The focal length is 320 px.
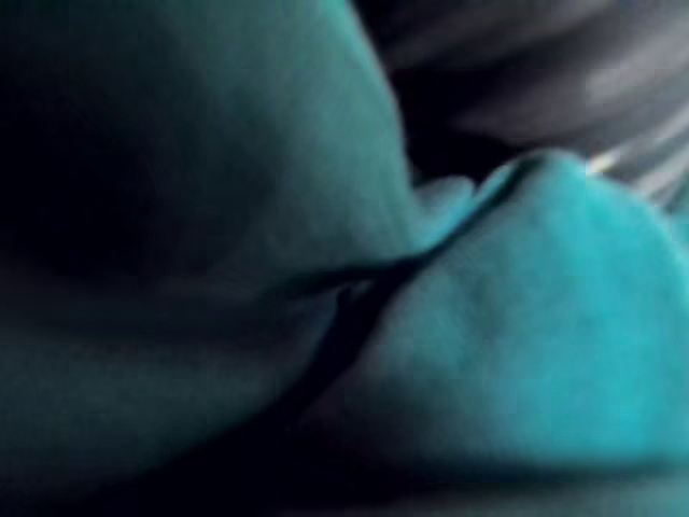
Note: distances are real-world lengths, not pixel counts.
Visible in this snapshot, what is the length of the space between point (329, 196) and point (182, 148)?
0.63 inches

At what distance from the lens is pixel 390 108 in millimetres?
43

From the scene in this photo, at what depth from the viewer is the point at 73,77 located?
2.7 cm

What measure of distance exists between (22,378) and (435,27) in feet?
0.471

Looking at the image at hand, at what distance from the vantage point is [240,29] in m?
0.030

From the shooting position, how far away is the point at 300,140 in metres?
0.036

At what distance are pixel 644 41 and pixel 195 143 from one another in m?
0.113

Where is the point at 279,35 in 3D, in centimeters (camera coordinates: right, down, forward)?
(-0.7, -2.3, 3.2)

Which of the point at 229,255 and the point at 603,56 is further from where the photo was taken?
the point at 603,56

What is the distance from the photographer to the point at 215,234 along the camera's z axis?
0.121ft

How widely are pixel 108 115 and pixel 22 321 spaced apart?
0.021 m

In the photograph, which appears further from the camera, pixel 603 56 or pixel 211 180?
pixel 603 56

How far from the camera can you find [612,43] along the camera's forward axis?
0.270 feet

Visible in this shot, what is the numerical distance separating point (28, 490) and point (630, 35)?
0.137 meters

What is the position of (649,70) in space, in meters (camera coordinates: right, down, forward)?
(0.080, -0.053, 0.087)

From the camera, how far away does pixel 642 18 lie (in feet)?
0.260

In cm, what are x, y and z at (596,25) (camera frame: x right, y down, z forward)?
(6.0, -6.0, 8.0)

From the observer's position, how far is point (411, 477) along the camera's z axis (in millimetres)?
36

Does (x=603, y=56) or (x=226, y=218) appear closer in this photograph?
(x=226, y=218)

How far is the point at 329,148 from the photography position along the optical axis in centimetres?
3.8
